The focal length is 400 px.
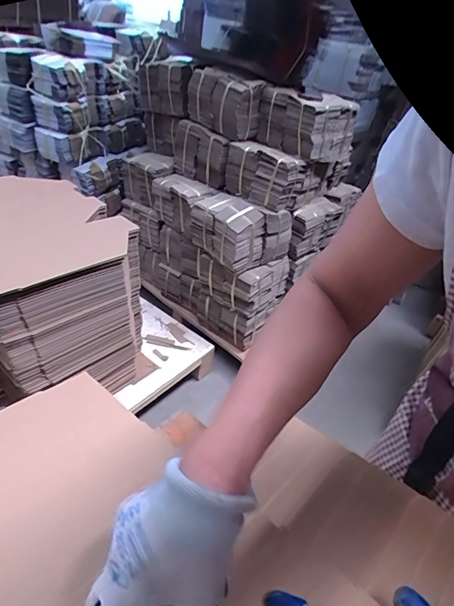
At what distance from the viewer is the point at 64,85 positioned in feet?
5.423

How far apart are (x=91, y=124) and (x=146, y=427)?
1719mm

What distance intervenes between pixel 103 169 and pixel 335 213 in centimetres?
105.0

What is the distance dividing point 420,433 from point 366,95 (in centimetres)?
191.1

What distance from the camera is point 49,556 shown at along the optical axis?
0.333m

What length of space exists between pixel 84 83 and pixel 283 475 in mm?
1842

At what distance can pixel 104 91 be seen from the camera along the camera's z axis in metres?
1.819

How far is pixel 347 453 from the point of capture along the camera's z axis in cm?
46.7

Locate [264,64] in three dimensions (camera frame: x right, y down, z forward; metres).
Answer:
(0.132, -0.842, 1.406)

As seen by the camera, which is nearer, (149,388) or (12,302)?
(12,302)

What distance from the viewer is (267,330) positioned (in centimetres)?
36.4

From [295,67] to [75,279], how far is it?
117.5cm

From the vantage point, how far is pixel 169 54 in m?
2.030

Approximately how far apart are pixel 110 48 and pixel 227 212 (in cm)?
116.8

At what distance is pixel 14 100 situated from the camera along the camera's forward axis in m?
1.750

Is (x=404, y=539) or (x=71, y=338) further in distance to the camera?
(x=71, y=338)

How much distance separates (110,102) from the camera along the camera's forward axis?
185.0 centimetres

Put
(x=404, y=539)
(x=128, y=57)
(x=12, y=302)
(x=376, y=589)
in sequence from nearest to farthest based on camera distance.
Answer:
(x=376, y=589)
(x=404, y=539)
(x=12, y=302)
(x=128, y=57)

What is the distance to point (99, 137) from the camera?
5.978ft

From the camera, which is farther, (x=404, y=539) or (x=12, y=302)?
(x=12, y=302)

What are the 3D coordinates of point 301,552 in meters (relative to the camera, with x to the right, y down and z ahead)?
(0.066, 0.221, 0.352)

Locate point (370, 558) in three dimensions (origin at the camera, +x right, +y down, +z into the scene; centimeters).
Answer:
(13.0, 23.2, 36.1)

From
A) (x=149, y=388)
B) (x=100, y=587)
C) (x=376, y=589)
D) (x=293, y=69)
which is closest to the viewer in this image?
(x=100, y=587)
